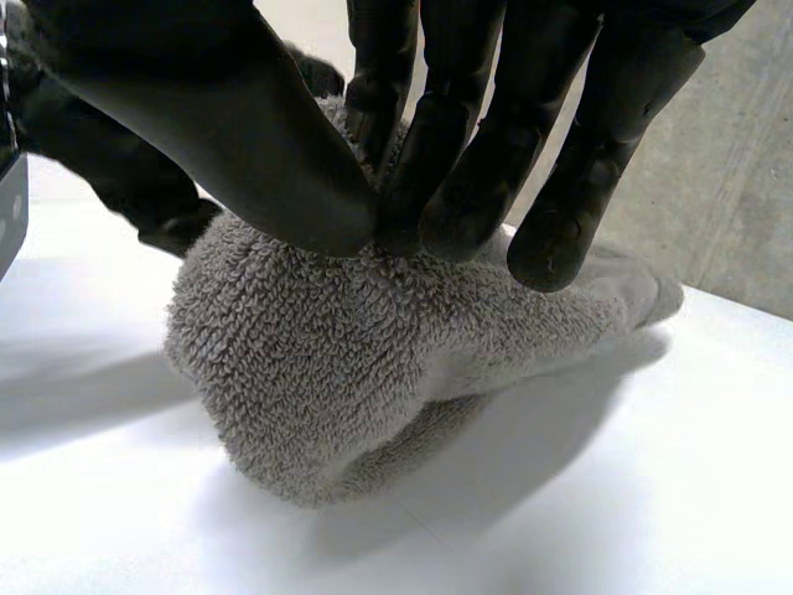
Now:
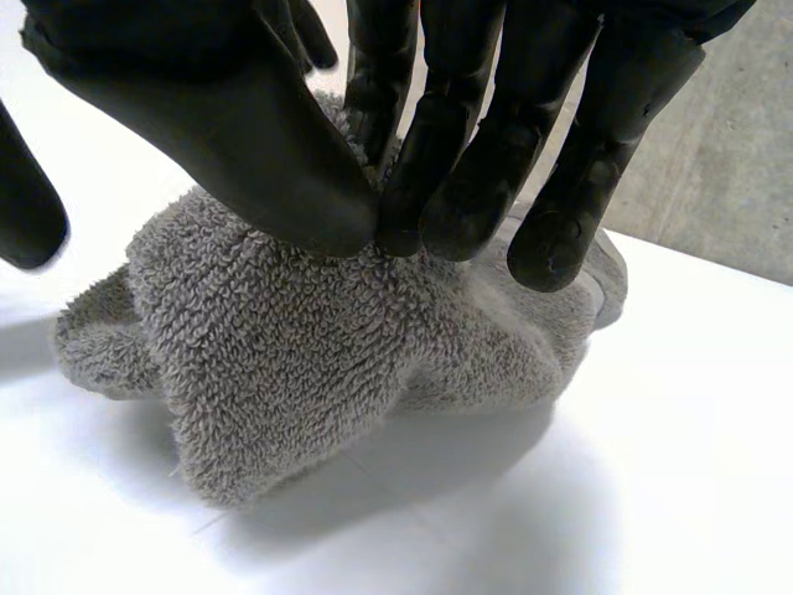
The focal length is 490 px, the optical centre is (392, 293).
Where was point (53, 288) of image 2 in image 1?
[114, 323]
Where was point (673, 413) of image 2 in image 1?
[722, 470]
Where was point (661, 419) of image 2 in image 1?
[710, 477]
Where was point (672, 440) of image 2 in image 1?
[722, 500]
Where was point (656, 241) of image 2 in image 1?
[696, 285]
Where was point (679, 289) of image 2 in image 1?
[722, 337]
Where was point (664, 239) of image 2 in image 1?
[705, 284]
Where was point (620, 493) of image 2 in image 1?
[672, 555]
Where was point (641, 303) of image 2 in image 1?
[683, 351]
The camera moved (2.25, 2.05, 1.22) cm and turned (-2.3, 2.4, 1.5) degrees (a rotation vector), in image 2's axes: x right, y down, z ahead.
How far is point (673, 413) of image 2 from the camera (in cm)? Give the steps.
Same point in image 1: (722, 470)
Lens distortion: small
Corrected for the turn = (722, 470) rotated by (2.3, -2.4, -1.5) degrees = (693, 436)
Shift in y = 436 - 413 = 23 px
Pixels from centre = 436 - 293 = 143 px
Depth = (focal length × move down - pixels from centre × move ahead) / shift = (490 × 2.05 - 143 × 1.22) / 23 = (1004.5 - 174.46) / 23 = 830.04 / 23 = 36.1 cm
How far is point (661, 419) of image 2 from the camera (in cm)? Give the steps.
Same point in image 1: (710, 477)
Lens distortion: small
Corrected for the turn = (710, 477) rotated by (2.3, -2.4, -1.5) degrees = (682, 443)
Shift in y = 443 - 419 = 24 px
Pixels from centre = 443 - 293 = 150 px
Depth = (focal length × move down - pixels from centre × move ahead) / shift = (490 × 2.05 - 150 × 1.22) / 24 = (1004.5 - 183) / 24 = 821.5 / 24 = 34.2 cm
